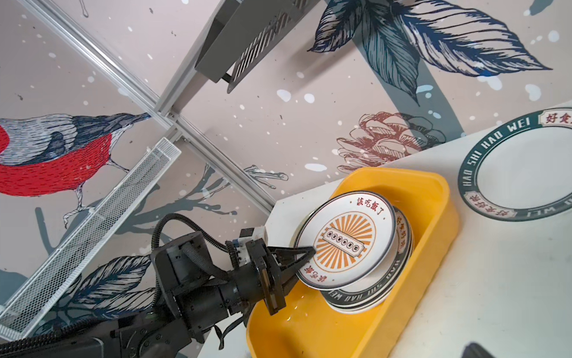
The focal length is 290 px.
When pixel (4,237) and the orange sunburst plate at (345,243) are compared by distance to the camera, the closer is the orange sunburst plate at (345,243).
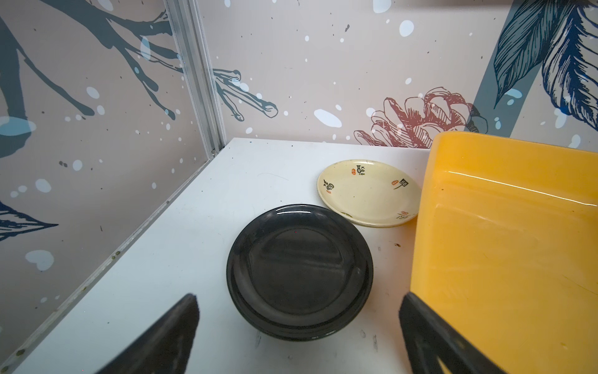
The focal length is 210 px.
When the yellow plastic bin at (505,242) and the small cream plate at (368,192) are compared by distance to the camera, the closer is the yellow plastic bin.
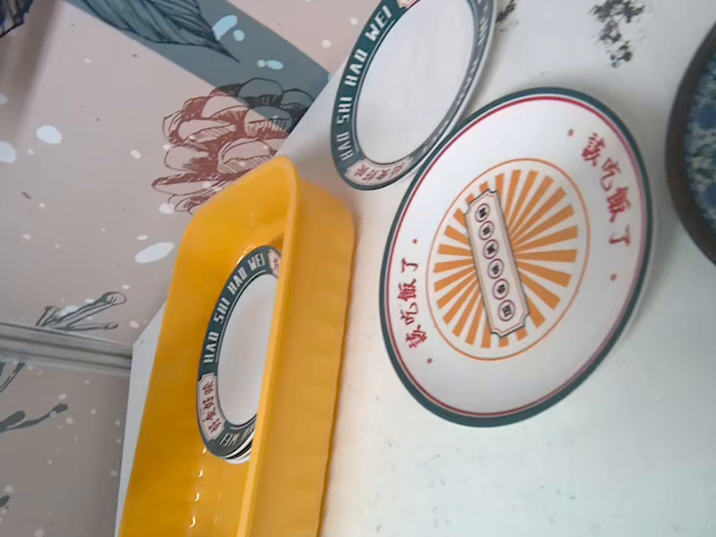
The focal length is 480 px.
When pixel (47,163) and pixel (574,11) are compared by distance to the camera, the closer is pixel (574,11).
